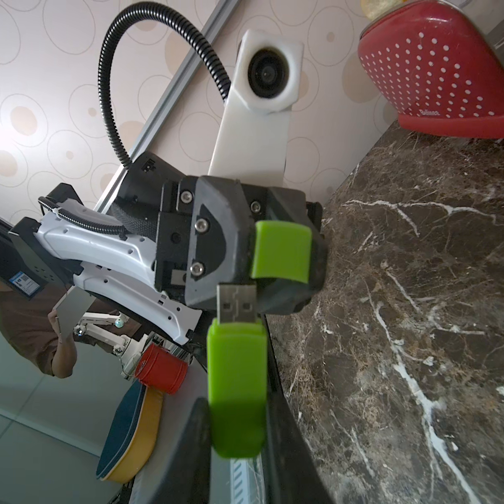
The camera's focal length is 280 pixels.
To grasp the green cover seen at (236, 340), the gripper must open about 1.8 centimeters.
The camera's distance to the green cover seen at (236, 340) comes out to 8.6 centimeters.
